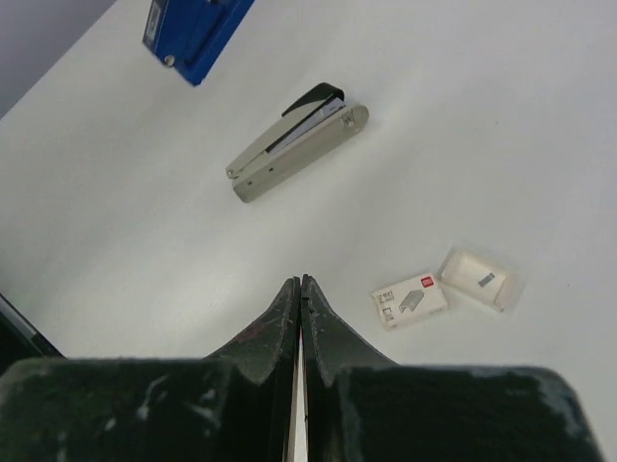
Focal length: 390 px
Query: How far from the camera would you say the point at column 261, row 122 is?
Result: 0.435 m
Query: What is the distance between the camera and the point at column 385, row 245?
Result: 0.348 m
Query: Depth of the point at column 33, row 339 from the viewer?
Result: 0.385 m
